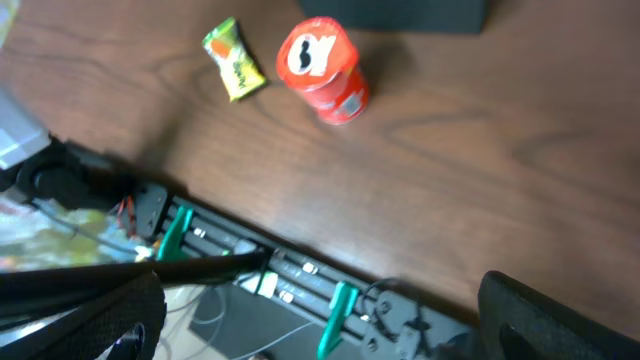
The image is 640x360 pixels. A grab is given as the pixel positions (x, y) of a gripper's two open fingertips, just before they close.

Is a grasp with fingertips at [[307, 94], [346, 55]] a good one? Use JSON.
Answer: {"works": false, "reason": "too_narrow"}

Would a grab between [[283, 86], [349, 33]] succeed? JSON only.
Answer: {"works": true}

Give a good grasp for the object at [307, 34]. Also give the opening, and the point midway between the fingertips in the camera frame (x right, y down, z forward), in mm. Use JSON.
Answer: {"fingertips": [[287, 96], [358, 41]], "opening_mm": 90, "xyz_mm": [5, -111, 331]}

